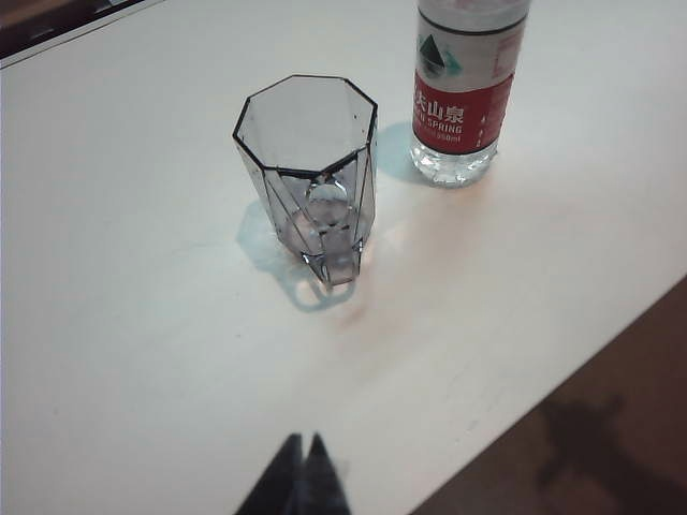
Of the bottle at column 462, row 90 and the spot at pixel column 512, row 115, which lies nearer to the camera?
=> bottle at column 462, row 90
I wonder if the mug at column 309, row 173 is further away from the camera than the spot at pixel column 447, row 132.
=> No
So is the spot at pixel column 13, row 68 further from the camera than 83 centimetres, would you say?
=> No
